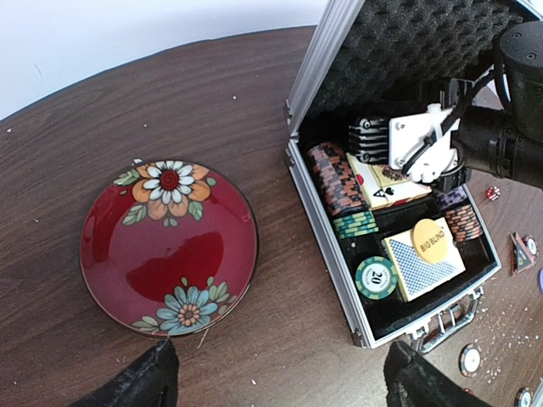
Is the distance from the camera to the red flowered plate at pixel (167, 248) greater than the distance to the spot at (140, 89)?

no

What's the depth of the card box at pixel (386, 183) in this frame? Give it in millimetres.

282

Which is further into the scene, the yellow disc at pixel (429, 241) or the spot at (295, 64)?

spot at (295, 64)

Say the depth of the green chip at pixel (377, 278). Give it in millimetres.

247

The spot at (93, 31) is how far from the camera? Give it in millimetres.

256

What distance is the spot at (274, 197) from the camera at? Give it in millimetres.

280

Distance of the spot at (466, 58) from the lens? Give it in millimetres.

214

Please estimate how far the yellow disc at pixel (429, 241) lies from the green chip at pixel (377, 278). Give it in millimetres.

71

